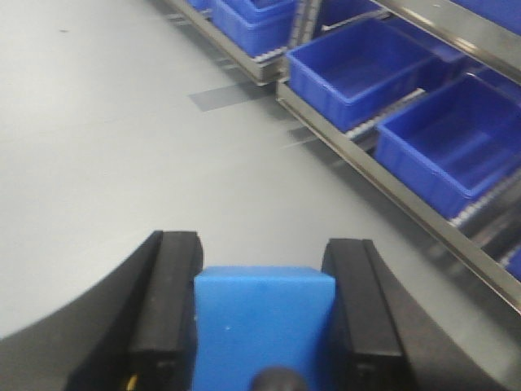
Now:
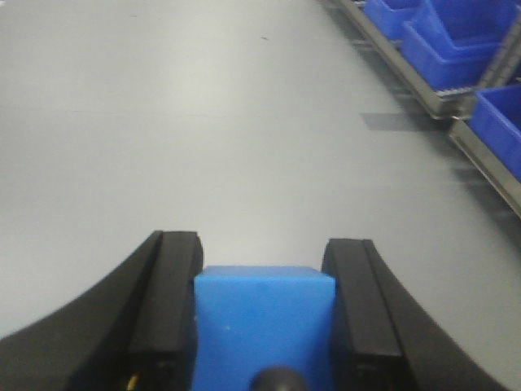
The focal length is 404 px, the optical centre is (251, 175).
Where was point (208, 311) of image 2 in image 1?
moved
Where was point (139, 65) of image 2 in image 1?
out of view
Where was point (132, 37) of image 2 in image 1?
out of view
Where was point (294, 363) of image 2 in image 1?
moved
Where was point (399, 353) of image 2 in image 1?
on the gripper
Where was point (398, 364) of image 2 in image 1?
on the gripper
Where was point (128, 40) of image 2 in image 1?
out of view
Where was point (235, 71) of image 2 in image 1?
[62, 79]
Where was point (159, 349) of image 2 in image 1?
on the gripper
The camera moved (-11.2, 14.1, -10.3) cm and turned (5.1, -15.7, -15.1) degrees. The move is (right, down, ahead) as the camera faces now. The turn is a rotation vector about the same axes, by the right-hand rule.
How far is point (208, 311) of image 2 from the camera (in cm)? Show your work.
Same point in image 1: it moved, so can't triangulate
Depth ~ 10.2 cm
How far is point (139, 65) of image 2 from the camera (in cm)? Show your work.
Same point in image 1: out of view, so can't triangulate
Depth ~ 193.9 cm
